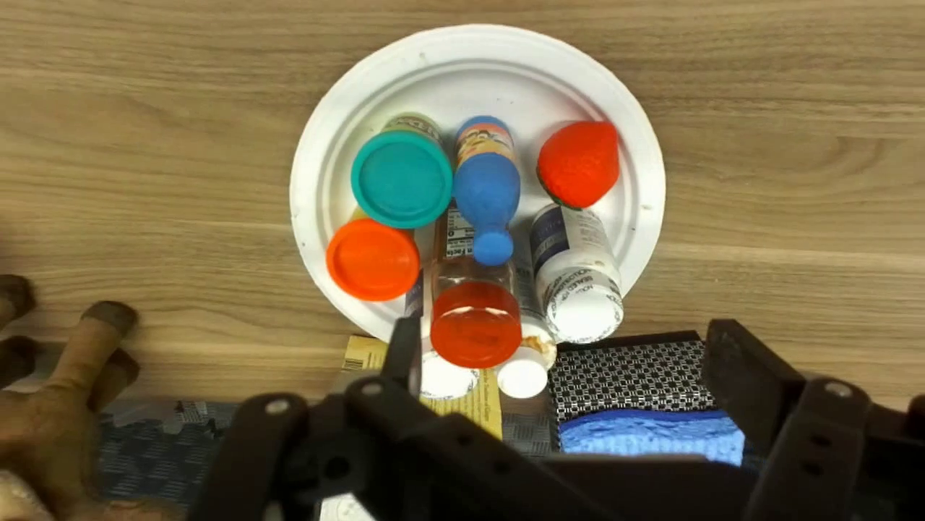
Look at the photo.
If the robot picked up the teal-lidded container at (402, 168), it would carry it to the white bottle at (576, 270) by moving it to the right in the frame.
Vertical direction in the photo, the white bottle to the teal-lidded container at (402, 168): up.
Toward the white plate at (457, 73), the teal-lidded container at (402, 168) must move in the image in this vertical direction: up.
